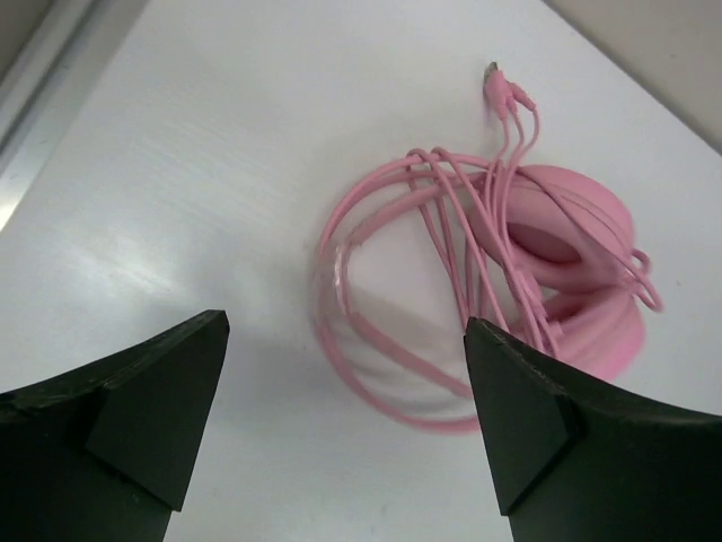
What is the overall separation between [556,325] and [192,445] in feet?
0.712

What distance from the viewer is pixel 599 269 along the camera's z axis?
26.7 centimetres

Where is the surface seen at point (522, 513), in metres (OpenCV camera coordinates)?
(0.037, 0.054, 0.100)

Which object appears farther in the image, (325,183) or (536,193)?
(325,183)

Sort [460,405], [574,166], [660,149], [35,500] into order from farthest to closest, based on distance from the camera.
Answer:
[660,149], [574,166], [460,405], [35,500]

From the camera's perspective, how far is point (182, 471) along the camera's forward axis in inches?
4.54

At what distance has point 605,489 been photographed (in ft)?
0.216

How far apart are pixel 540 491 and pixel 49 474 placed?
8.8cm

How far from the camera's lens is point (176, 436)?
111mm

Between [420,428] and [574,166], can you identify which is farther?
[574,166]

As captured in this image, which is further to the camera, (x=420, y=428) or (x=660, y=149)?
(x=660, y=149)

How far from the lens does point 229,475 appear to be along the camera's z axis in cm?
27.8

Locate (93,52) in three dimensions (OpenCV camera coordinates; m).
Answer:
(-0.162, -0.135, 0.265)

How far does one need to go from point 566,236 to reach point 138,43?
285 mm

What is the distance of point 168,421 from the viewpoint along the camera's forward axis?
10.6 centimetres

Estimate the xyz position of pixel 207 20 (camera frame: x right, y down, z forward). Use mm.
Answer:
(-98, -162, 280)

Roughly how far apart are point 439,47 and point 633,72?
20.0 cm

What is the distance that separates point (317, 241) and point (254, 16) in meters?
0.154

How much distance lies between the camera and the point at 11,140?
25.0 cm

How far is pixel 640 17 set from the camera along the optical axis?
0.351 metres

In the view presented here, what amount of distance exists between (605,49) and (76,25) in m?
0.414

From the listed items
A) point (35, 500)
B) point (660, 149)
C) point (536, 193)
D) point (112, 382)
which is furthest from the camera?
point (660, 149)

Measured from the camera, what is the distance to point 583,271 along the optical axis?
0.902 ft
